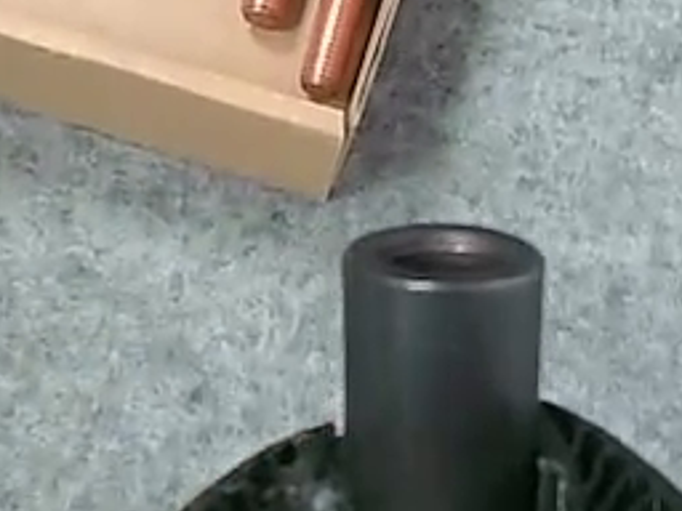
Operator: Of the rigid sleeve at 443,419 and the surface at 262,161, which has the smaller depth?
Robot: rigid sleeve at 443,419
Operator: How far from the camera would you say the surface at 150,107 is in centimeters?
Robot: 25.4
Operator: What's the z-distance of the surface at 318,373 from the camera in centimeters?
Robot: 26.5
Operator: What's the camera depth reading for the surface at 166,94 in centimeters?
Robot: 24.4
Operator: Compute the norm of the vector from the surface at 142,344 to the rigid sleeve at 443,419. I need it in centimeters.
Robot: 15.8
